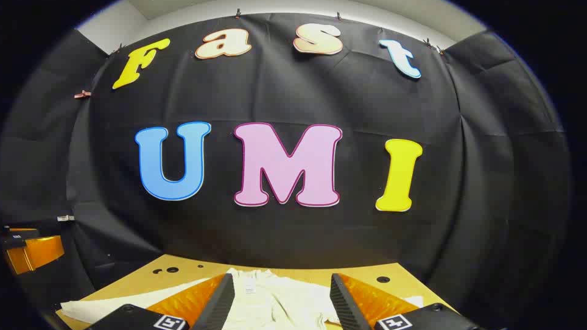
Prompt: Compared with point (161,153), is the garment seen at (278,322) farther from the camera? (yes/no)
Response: No.

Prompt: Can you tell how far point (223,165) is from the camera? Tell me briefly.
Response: It's about 63.5 centimeters away.

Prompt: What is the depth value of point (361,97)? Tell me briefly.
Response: I'd say 69.1 centimeters.

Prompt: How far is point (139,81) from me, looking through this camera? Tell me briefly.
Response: Close to 55.6 centimeters.

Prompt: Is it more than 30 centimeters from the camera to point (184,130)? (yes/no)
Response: Yes.

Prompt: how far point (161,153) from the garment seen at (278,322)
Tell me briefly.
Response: Approximately 72.0 centimeters.

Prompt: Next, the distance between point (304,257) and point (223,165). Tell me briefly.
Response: Roughly 50.7 centimeters in a straight line.

